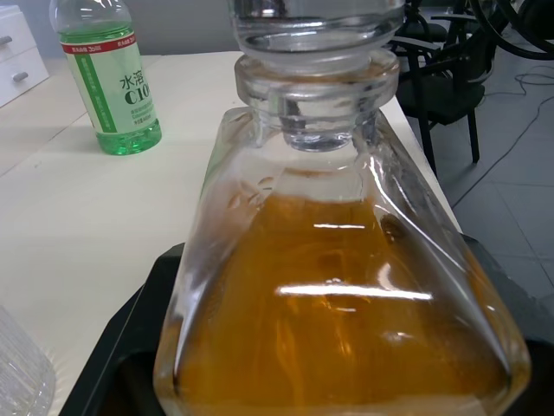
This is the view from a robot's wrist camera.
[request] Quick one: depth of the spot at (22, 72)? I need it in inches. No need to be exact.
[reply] 20 in
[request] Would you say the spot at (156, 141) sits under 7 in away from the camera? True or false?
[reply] False
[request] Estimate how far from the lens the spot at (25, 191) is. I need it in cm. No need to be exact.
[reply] 30 cm
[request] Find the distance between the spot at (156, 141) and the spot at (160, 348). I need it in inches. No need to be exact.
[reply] 13 in
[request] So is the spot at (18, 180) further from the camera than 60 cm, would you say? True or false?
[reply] False
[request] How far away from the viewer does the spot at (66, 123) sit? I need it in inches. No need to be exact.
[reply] 16 in
